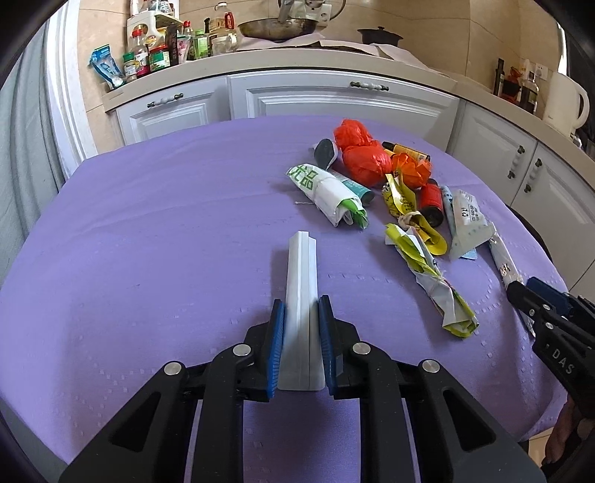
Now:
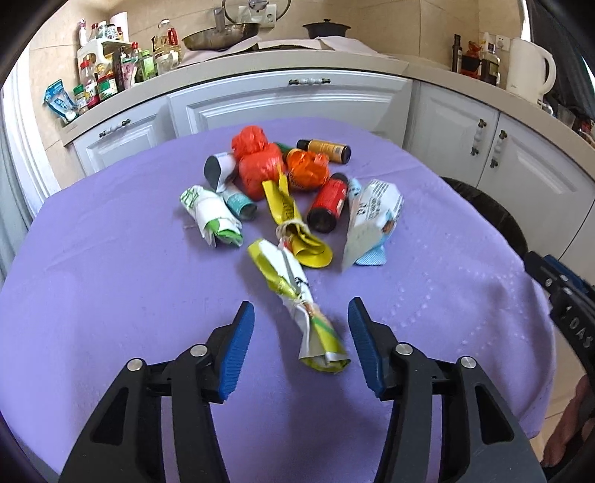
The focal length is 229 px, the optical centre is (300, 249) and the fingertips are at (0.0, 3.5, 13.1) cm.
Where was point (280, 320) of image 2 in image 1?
[416, 295]
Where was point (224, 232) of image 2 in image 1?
[360, 212]
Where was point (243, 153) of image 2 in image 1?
[348, 144]
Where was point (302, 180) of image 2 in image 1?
[409, 178]
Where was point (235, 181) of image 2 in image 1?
[335, 168]
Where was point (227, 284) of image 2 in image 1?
[362, 261]
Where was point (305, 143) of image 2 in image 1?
[391, 145]
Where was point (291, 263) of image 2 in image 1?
[426, 247]
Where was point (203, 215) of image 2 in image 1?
[333, 193]
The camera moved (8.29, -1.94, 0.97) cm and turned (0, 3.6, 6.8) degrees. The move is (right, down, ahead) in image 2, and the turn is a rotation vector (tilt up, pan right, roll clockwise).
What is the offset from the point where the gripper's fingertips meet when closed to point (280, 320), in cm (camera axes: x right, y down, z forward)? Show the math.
Match in image 1: (416, 295)
Lens distortion: too large to triangulate
Depth ≈ 12.8 cm
Right of the camera ≈ -1.2 cm
Down from the camera ≈ 4.1 cm
Offset = (right, down, depth) - fingertips = (-1.2, 4.1, 12.8) - (0.0, 3.5, 13.1) = (-1.2, 0.6, -0.3) cm
Is that point where the fingertips would close? yes
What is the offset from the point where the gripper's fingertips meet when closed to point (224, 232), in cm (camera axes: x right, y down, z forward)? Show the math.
Match in image 1: (360, 212)
Lens distortion: small
Without the rotation = (360, 212) rotated by (0, -3.6, -6.8) degrees = (340, 207)
Parallax in x = 340 - 224 = 116 px
Pixels from centre = 340 - 300 = 40 px
Depth = (focal length * move right - pixels from centre * move ahead) / parallax = (229 * 8.29 - 40 * 0.97) / 116 = (1898.41 - 38.8) / 116 = 1859.61 / 116 = 16.0 cm
Right of the camera ≈ -5.6 cm
Down from the camera ≈ -1.3 cm
Offset = (right, down, depth) - fingertips = (-5.6, -1.3, 16.0) - (0.0, 3.5, 13.1) = (-5.6, -4.8, 2.9) cm
Is that point where the fingertips would close? no
